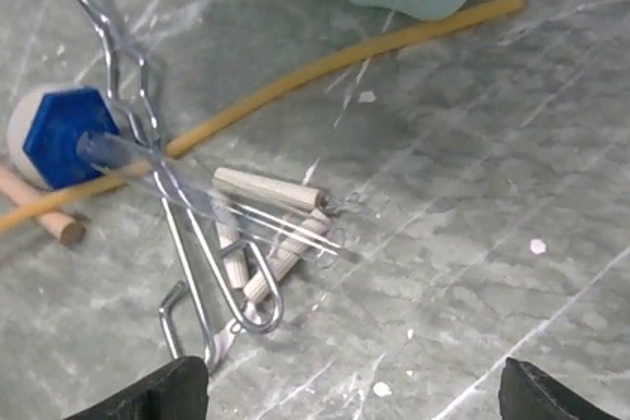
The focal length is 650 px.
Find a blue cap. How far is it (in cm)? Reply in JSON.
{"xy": [72, 113], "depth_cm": 33.1}
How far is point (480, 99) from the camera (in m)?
0.300
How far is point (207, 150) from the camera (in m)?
0.347
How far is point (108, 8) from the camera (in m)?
0.381
